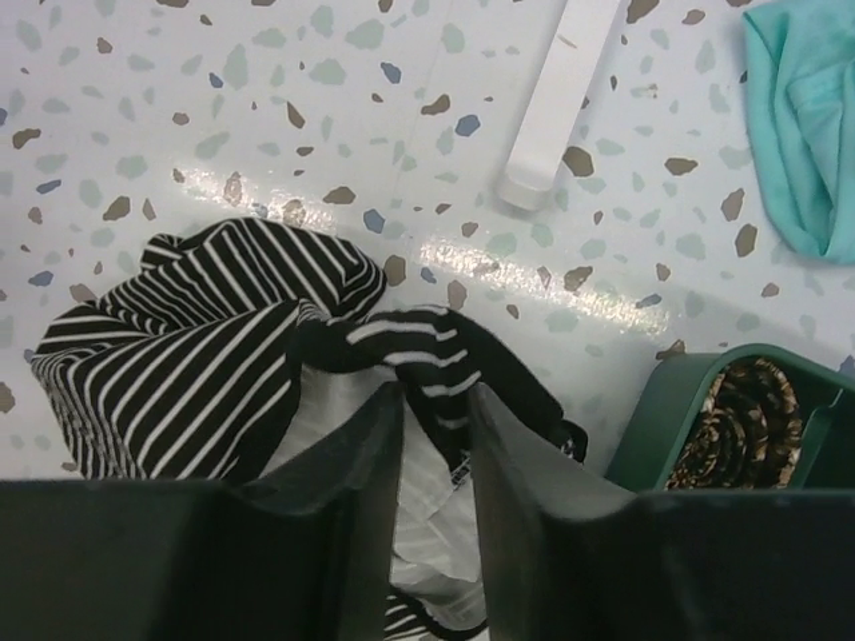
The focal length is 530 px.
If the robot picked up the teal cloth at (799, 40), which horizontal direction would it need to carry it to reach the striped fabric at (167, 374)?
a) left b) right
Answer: a
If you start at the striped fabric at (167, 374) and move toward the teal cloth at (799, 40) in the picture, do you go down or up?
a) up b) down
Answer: a
